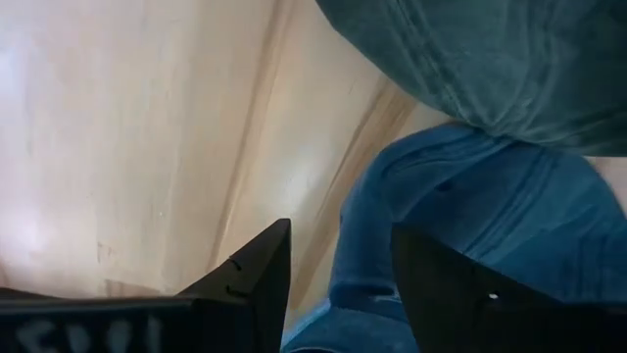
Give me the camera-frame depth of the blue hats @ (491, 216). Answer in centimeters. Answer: ~17.6 cm
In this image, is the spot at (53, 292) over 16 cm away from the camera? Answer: yes
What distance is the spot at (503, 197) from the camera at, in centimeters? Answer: ~17.4 cm
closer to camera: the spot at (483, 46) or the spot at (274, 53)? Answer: the spot at (483, 46)
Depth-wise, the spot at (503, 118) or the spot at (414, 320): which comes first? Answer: the spot at (414, 320)
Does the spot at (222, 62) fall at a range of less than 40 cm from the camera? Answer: yes
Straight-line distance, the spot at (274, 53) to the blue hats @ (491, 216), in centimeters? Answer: ~14.6 cm
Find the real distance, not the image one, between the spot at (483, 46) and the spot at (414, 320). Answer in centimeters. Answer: ~11.8 cm
